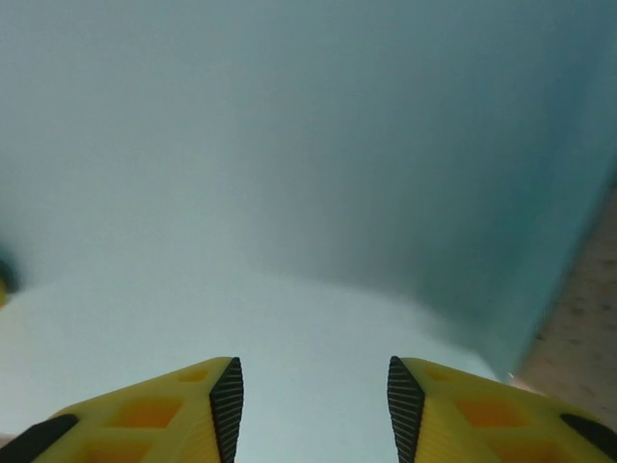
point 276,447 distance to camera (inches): 6.2
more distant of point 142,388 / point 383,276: point 383,276
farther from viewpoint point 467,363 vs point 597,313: point 467,363
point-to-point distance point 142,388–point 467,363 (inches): 3.2
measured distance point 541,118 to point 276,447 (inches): 6.0
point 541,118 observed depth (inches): 3.1
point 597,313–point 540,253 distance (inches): 0.7
